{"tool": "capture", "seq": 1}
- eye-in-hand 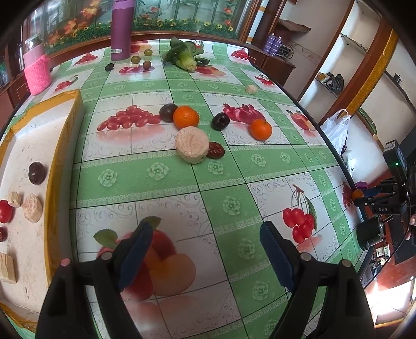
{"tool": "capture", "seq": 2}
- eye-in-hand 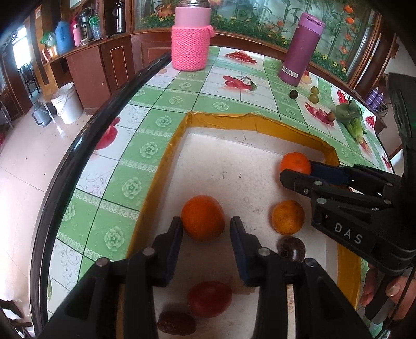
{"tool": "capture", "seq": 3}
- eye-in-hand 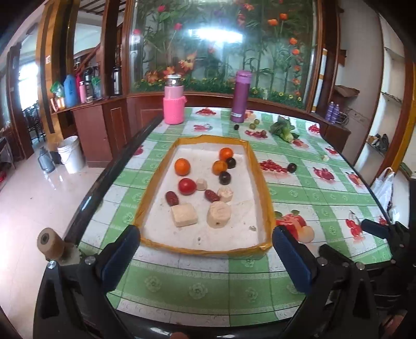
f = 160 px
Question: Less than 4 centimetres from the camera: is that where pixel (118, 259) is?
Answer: no

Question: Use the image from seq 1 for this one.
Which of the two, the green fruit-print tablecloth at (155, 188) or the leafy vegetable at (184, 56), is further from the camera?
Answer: the leafy vegetable

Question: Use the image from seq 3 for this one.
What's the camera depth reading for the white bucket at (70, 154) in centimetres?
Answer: 126.5 centimetres

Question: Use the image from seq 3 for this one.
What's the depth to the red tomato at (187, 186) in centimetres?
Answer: 27.6 centimetres

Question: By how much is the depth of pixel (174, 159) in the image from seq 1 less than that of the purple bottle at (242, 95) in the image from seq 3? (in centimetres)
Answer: 37.6 centimetres

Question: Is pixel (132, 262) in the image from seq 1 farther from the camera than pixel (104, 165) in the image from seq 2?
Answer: no

